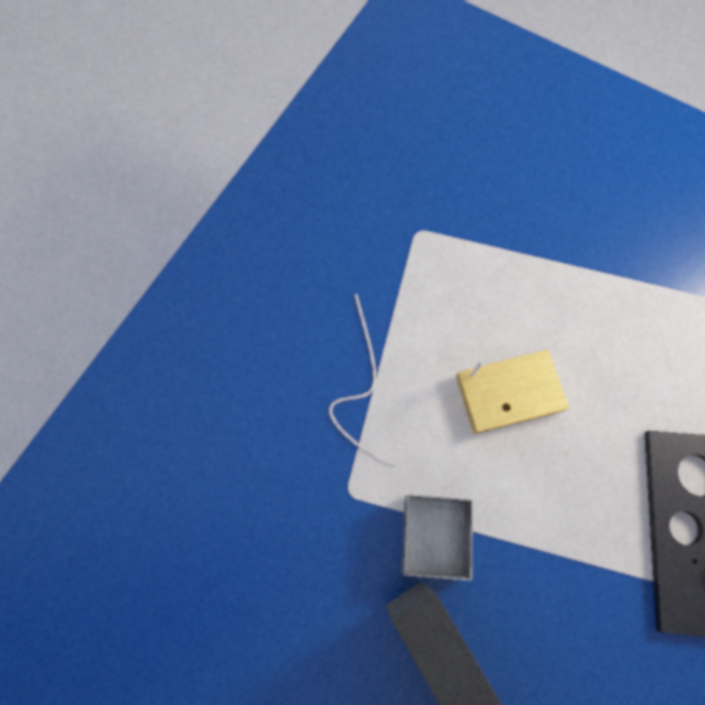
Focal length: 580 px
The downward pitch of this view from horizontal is 74°.
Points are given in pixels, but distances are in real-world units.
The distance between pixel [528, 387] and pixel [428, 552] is 21.9 cm.
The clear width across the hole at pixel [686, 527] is 3.6 cm.
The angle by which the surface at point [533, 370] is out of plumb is 90°.
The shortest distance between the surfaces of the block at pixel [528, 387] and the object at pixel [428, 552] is 7.6 cm.
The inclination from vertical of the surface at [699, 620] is 90°.
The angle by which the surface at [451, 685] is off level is 0°.
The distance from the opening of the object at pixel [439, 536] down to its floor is 4.3 cm.
